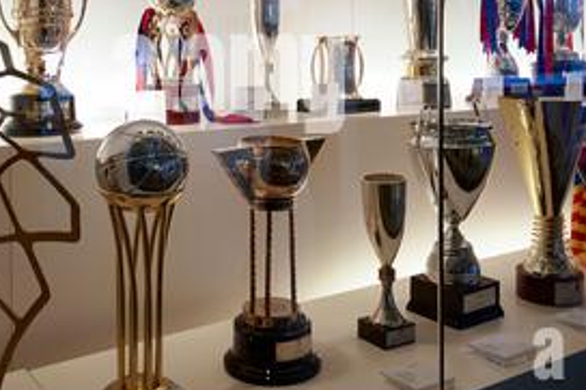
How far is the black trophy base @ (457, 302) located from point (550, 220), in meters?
That's roughly 0.357 m.
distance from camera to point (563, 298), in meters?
Depth: 2.389 m.
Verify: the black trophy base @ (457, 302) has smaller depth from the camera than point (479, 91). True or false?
true
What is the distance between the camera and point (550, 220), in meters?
Point (550, 220) sits about 2.469 m away.
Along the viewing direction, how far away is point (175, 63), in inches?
Roughly 102.1 in.
